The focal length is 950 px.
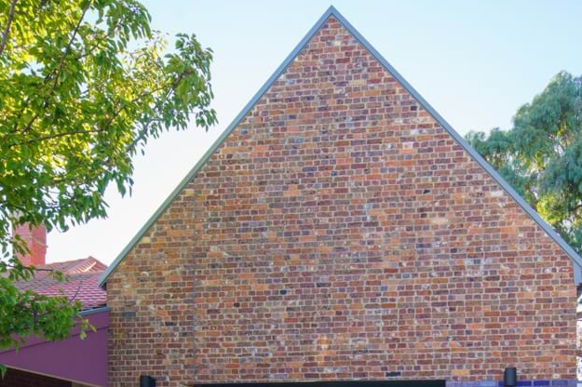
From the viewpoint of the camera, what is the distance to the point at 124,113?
999 cm

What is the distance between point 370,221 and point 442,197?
1011 mm

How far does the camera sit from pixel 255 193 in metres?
13.2

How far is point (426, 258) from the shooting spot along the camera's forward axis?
1255 cm

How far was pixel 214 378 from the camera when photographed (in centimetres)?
1291

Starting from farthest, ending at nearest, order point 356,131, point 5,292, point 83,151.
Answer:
point 356,131 → point 83,151 → point 5,292

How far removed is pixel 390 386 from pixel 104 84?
5.69 m

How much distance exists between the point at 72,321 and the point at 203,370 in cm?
414

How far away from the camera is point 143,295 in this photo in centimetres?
1334

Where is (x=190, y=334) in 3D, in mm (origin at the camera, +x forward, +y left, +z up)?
(13101, 1402, -1966)

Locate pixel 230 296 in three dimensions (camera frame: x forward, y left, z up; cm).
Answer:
(1305, 84, -142)

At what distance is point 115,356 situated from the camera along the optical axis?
1332cm

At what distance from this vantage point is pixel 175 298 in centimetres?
1323

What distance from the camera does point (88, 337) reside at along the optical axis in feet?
41.3

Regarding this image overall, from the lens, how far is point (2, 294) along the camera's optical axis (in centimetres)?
803

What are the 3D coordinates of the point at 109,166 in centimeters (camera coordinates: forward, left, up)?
(961, 185, 27)

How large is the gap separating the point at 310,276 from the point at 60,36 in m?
5.20

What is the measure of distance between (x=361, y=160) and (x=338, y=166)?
0.33m

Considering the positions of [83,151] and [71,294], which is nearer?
[83,151]

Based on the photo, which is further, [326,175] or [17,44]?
[326,175]

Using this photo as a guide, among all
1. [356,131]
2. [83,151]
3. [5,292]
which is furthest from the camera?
[356,131]

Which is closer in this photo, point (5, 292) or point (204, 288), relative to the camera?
point (5, 292)

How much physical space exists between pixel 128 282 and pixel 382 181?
385cm
